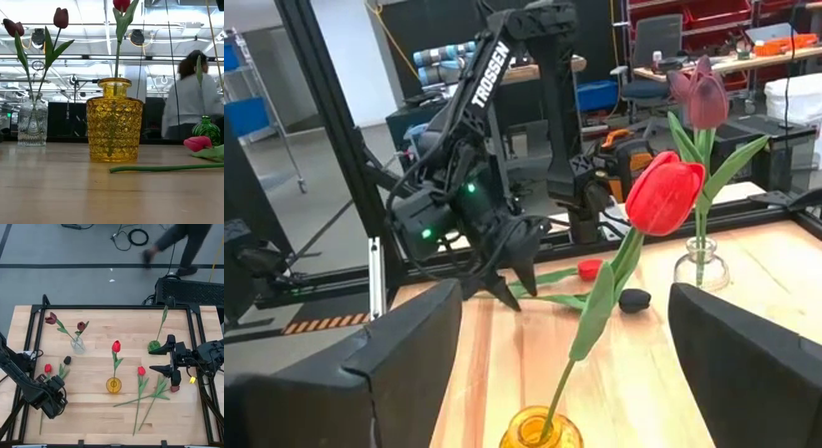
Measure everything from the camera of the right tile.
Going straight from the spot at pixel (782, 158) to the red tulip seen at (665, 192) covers two hundred twenty-eight centimetres.
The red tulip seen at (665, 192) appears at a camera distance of twenty-one centimetres.
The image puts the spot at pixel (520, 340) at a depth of fifty-six centimetres.
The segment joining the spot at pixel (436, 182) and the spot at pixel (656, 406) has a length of thirty-six centimetres.
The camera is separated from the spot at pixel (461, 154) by forty-nine centimetres.
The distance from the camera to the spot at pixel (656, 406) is forty-three centimetres.
